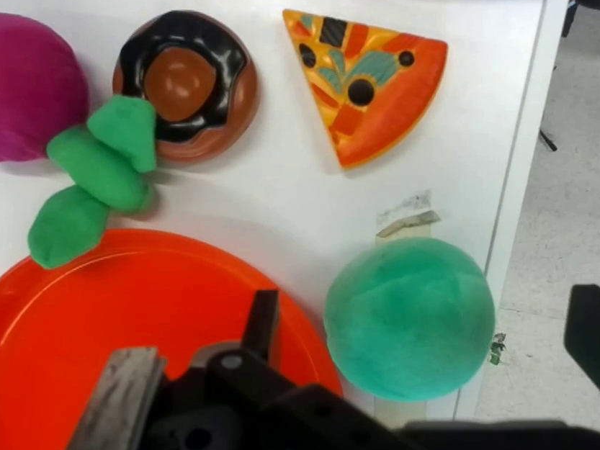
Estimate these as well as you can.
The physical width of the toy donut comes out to 4cm.
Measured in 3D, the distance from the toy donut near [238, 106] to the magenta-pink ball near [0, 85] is 9cm.
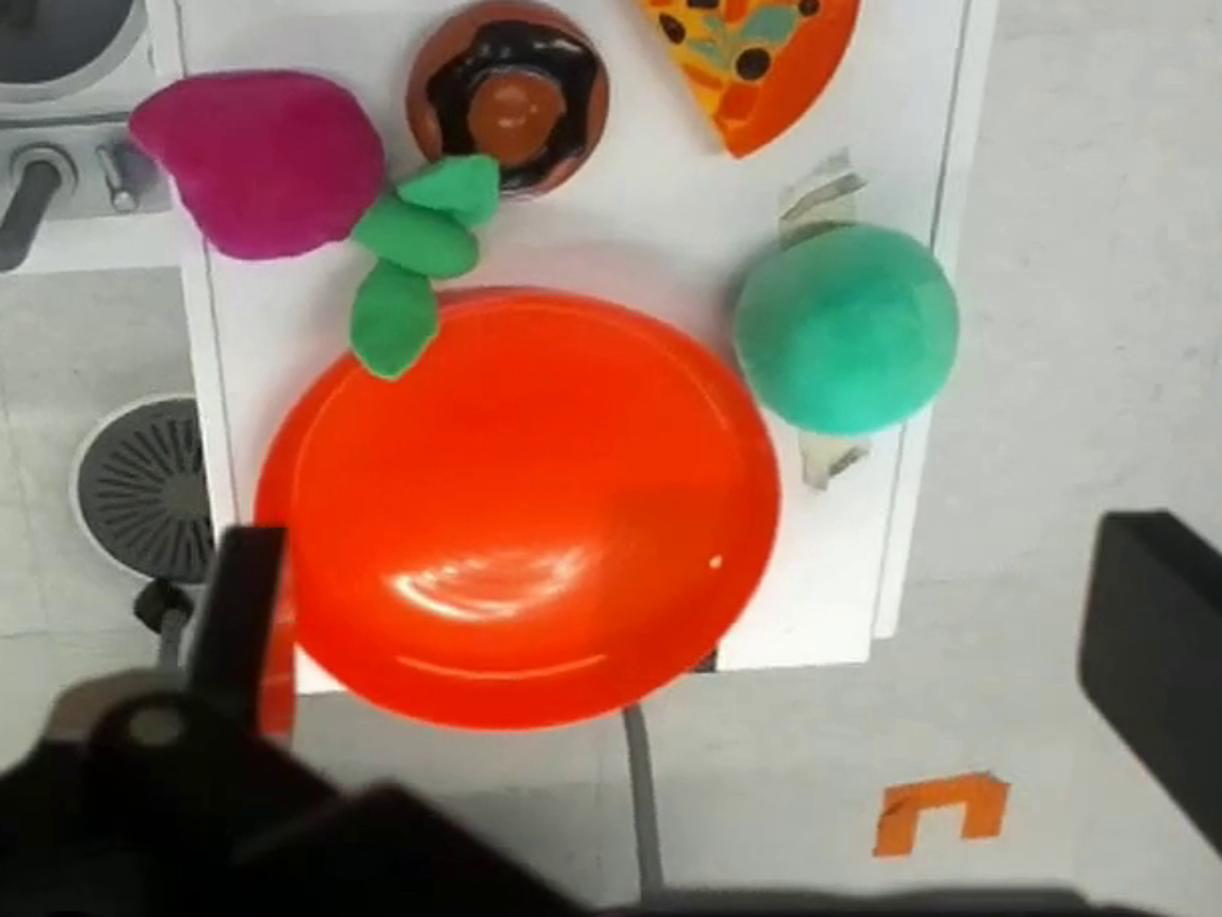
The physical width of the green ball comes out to 7cm.
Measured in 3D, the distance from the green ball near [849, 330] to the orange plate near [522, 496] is 14cm.
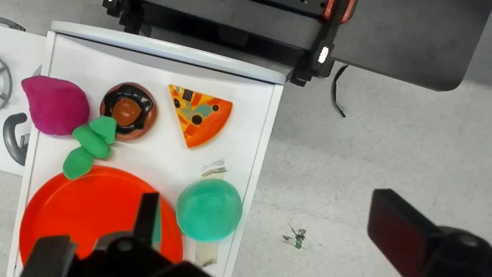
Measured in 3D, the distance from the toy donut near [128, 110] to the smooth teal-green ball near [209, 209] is 13cm.
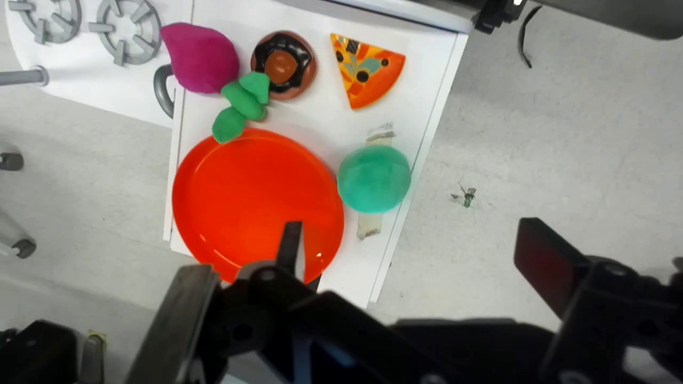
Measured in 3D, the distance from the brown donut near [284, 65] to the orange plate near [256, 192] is 14cm.
